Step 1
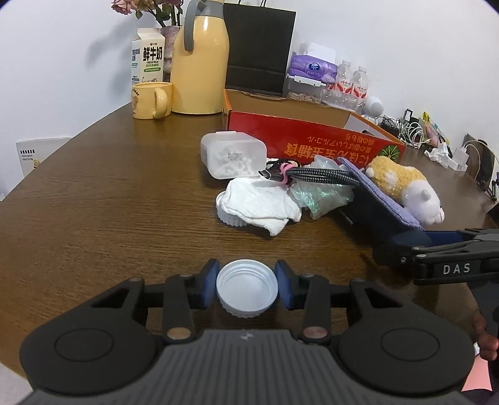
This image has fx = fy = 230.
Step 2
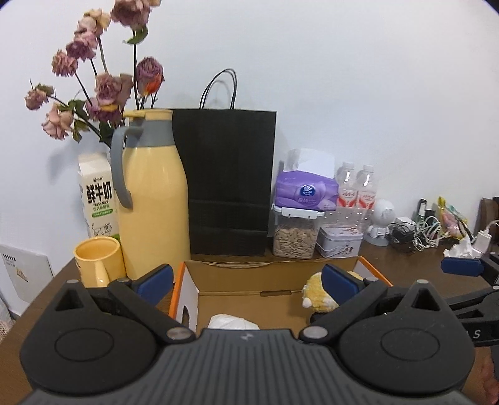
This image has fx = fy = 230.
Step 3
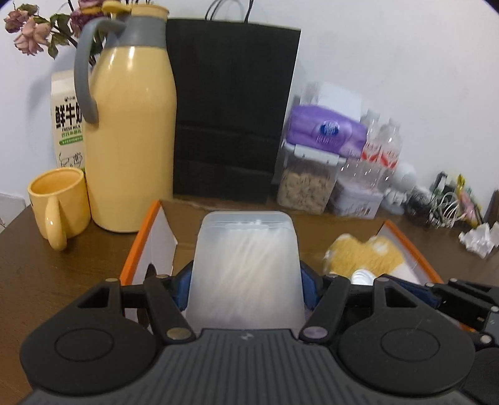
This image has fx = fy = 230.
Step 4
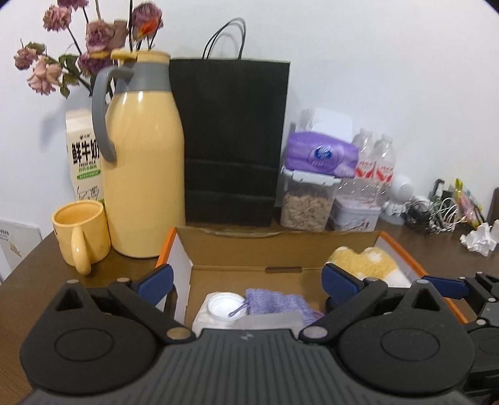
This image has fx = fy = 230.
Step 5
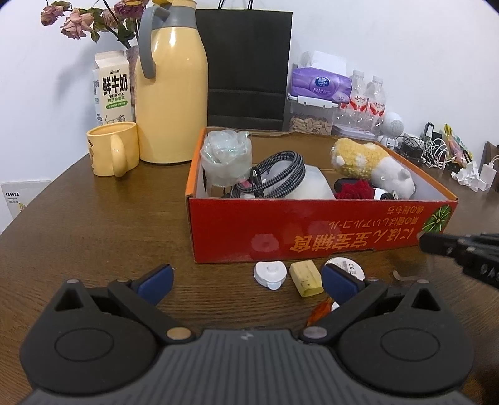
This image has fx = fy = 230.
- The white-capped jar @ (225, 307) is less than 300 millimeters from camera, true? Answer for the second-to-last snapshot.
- yep
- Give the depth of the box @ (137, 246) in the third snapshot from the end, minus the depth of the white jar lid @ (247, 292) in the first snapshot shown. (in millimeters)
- 57 millimeters
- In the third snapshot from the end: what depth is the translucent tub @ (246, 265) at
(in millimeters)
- 123 millimeters
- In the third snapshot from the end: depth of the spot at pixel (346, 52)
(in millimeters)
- 399 millimeters
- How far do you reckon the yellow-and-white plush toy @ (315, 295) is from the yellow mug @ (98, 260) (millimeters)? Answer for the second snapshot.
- 345 millimeters
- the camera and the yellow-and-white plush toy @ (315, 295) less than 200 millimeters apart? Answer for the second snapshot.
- nope
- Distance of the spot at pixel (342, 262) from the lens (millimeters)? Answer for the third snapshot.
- 212 millimeters
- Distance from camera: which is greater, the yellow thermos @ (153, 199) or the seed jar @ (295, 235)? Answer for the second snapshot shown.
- the seed jar
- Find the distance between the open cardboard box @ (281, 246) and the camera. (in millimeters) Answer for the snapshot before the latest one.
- 330 millimeters
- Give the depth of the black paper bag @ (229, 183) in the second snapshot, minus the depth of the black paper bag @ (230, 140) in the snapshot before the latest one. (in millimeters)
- 77 millimeters
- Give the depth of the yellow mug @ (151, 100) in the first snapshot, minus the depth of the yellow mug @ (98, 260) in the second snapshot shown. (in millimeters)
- 108 millimeters
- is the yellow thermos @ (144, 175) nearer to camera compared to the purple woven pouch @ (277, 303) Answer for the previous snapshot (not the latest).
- nope
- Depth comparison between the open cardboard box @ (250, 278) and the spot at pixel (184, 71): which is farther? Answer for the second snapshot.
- the spot at pixel (184, 71)
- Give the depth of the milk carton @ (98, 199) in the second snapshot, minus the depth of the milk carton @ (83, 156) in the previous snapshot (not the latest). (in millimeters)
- 74 millimeters
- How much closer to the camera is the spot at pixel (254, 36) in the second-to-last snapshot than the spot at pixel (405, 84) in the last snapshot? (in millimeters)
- 115 millimeters
